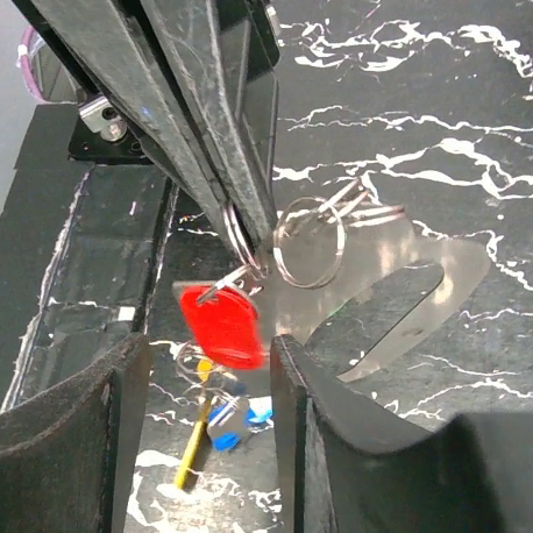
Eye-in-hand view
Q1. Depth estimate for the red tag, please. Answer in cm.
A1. 15 cm

